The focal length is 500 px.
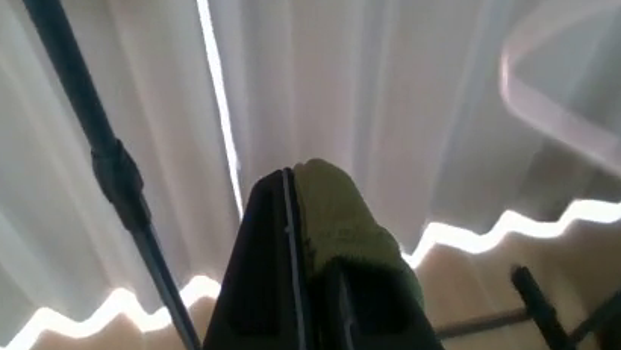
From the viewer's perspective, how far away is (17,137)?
68.9 cm

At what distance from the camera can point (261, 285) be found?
0.086 m

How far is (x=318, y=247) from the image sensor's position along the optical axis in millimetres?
94

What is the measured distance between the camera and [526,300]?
1.180 meters

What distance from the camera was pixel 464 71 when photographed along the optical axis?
0.798m

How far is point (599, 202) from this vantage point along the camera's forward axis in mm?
1271

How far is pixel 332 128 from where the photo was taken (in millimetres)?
831

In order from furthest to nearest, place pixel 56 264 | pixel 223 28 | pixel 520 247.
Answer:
pixel 520 247 > pixel 56 264 > pixel 223 28

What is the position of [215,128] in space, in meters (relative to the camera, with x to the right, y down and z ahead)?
(-0.144, -0.071, 0.745)

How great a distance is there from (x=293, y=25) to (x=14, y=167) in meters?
0.471

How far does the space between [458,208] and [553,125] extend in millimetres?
276

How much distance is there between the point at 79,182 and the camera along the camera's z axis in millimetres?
774

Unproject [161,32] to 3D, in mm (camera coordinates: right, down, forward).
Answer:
(-190, -181, 625)

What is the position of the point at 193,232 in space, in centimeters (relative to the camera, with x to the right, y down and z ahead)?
(-24.2, 11.6, 99.7)

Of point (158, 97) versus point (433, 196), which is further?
point (433, 196)

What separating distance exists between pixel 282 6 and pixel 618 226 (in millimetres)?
1097

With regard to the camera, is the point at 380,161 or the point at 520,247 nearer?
the point at 380,161

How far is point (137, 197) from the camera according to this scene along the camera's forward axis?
39.9 cm

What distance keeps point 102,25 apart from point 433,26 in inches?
18.10

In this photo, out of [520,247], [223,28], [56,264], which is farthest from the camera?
[520,247]

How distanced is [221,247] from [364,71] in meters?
0.461

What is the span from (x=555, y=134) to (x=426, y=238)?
1.171 ft

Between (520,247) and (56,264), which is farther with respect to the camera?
(520,247)
